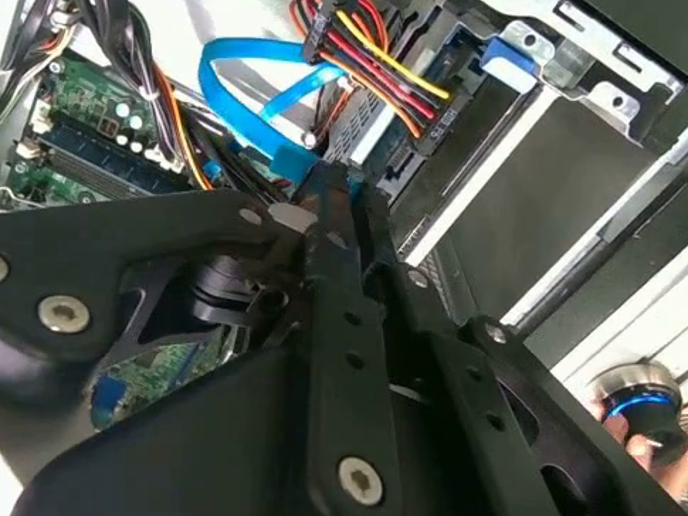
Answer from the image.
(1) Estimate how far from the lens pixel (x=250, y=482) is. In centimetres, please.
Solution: 6.6 centimetres
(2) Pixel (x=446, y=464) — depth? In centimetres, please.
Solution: 8.3 centimetres
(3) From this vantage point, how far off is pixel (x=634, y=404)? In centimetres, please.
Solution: 44.0 centimetres
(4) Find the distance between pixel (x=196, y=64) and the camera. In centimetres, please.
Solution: 32.2 centimetres
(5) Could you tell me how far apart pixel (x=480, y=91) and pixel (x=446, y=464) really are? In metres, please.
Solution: 0.132 metres
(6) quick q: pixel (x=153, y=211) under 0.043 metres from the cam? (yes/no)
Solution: No
